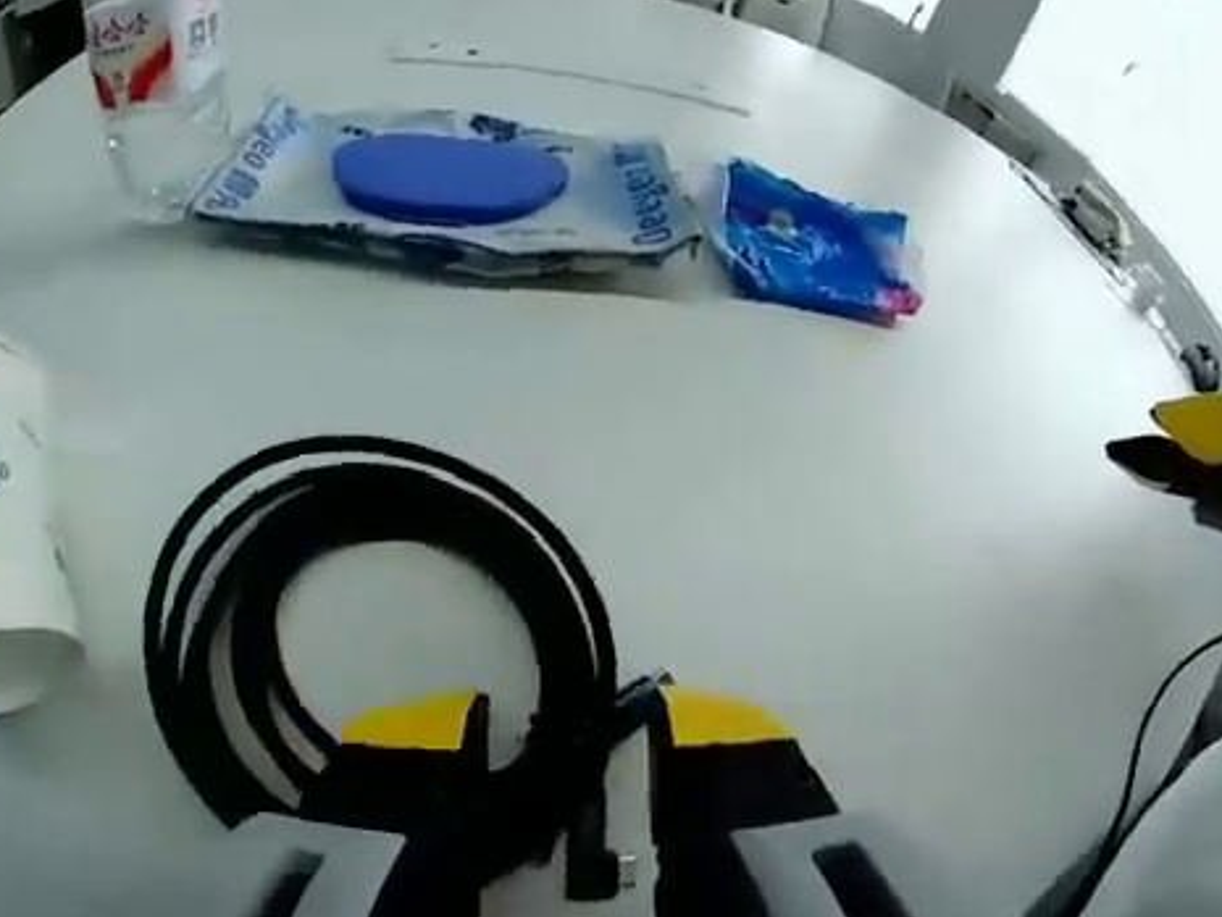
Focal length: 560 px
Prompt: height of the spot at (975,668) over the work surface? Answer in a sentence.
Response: It's 0.0 inches up.

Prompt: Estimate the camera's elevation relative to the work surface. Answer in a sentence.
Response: The camera is at 5.4 inches.

